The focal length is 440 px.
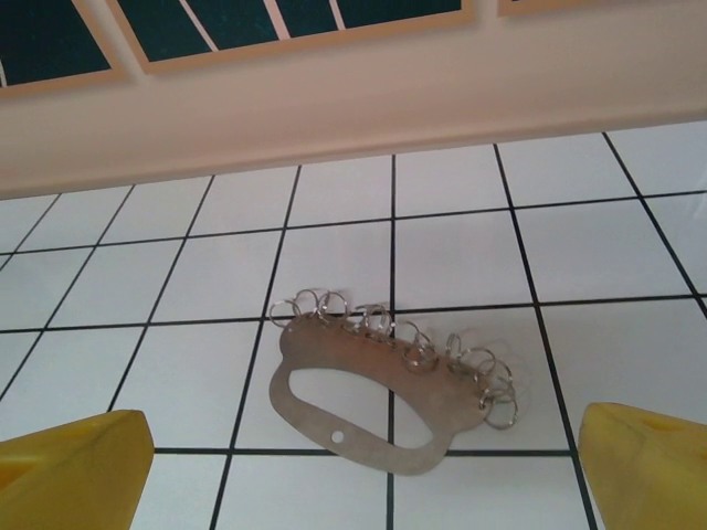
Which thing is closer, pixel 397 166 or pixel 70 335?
pixel 70 335

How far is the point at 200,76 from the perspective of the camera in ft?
1.462

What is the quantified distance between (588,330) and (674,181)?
172mm

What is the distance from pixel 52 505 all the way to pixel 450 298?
27.7cm

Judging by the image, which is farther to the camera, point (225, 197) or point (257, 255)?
point (225, 197)

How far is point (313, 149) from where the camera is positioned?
1.634 ft

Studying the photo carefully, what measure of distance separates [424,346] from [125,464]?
0.229 m

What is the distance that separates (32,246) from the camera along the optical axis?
45.6cm

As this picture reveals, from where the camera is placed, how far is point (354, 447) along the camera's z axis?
0.845ft

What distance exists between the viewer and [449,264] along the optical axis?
0.338 meters

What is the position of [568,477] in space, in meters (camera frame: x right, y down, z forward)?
(0.113, 0.109, 0.227)

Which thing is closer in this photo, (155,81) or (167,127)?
(155,81)

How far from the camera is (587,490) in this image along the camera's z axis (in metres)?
0.222

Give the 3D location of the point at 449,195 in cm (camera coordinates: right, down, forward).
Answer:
(8.6, -6.6, 38.9)

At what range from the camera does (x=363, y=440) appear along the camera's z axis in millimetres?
260

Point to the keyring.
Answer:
(366, 354)

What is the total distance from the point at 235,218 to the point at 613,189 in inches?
13.27

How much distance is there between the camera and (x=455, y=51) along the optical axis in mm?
409
